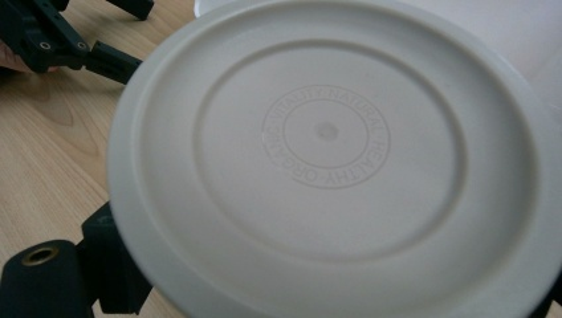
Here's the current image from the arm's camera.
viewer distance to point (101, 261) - 6.2 cm
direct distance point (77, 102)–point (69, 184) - 7.7 cm
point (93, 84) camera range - 24.0 cm
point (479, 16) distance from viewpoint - 21.2 cm
